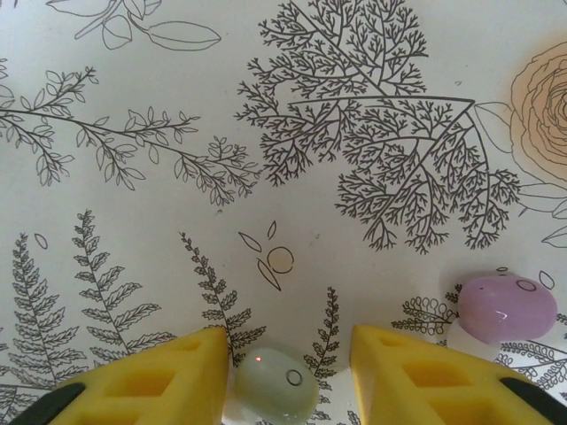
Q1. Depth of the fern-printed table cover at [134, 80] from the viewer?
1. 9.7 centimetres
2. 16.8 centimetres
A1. 1

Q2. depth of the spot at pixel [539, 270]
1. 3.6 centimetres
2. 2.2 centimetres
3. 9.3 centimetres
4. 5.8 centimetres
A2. 3

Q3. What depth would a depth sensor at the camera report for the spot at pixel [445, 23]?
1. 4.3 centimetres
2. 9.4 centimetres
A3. 2

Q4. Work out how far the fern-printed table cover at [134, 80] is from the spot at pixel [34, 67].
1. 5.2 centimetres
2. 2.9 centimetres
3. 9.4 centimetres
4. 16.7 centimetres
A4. 2

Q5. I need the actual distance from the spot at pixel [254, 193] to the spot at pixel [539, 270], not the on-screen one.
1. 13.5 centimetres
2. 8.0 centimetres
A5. 2

